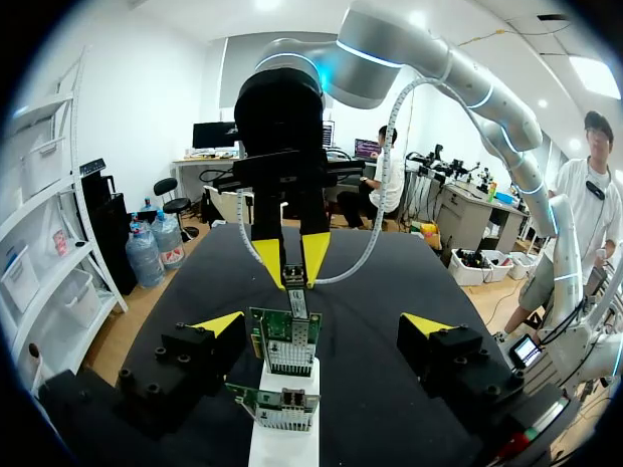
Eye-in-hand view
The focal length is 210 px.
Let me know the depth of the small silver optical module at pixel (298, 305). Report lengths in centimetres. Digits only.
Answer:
17.7
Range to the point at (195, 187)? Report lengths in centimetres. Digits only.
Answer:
277.1
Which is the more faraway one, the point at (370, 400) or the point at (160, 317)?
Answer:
point at (160, 317)
